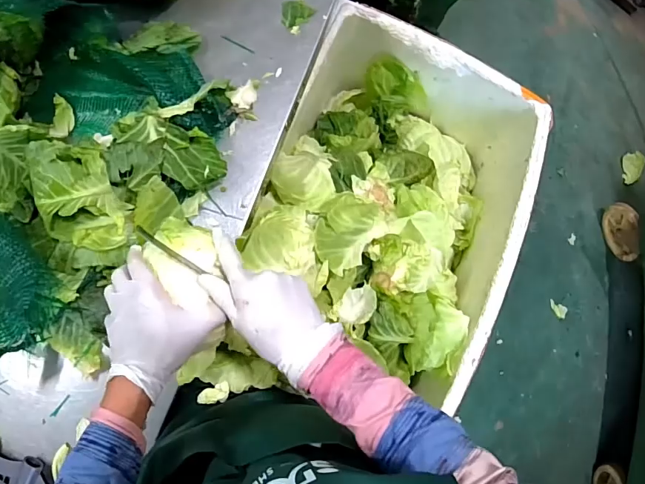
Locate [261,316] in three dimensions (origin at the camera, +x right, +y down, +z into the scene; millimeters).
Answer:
(-53, 65, 392)

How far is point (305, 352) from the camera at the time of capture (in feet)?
1.265

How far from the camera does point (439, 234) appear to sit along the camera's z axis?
759mm

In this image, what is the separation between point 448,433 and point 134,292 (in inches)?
12.00

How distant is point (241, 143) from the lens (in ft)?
1.895

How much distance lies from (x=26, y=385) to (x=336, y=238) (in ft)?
1.557

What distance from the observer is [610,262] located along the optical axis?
1495 millimetres

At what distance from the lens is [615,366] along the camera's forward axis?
4.783 feet

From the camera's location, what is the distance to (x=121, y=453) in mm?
305

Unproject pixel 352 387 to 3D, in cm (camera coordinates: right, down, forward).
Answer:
(2.9, 12.0, 37.1)

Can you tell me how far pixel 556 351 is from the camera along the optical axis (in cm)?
140.3

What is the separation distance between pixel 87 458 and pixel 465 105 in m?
0.882

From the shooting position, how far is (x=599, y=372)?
1424mm

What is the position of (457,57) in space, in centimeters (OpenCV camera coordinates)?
(26.6, -33.9, 76.9)

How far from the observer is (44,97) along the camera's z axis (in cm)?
56.6

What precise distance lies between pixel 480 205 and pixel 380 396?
0.655 metres
